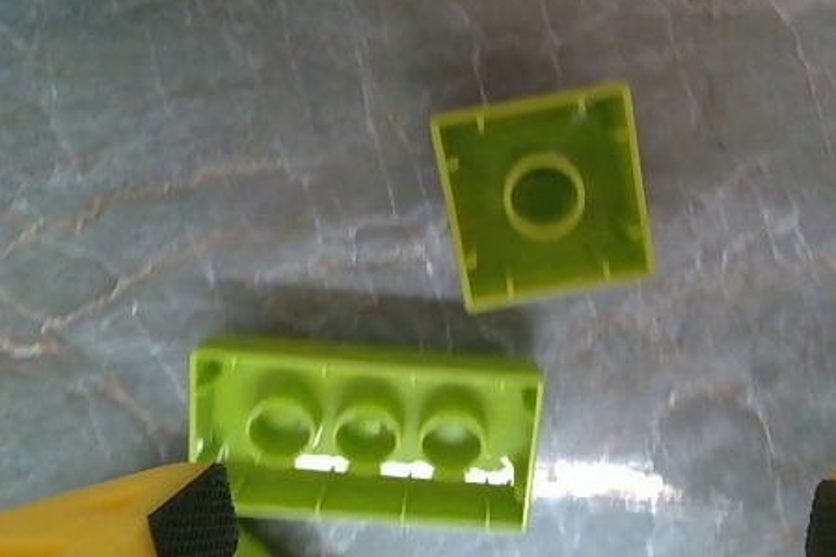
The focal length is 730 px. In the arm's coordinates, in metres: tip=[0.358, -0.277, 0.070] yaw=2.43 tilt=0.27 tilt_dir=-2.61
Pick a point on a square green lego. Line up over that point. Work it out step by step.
Square green lego: pixel (540, 196)
Spot straight below the gripper: (502, 376)
Error right in the image: about 0.007 m
Error up in the image: about 0.034 m
Image right, in the arm's axes = (cos(yaw), sin(yaw)) = (cos(2.43), sin(2.43)) = (-0.757, 0.653)
Image up, in the arm's axes = (-sin(yaw), cos(yaw)) = (-0.653, -0.757)
Move = error right * image right + error up * image up = 0.007 * (-0.757, 0.653) + 0.034 * (-0.653, -0.757) = (-0.028, -0.021) m
Goal = tip + move = (0.358, -0.277) + (-0.028, -0.021) = (0.330, -0.298) m
Length of the move = sqrt((-0.028)^2 + (-0.021)^2) = 0.035 m
Already lined up (within 0.02 m)? 0.035 >= 0.02, so no
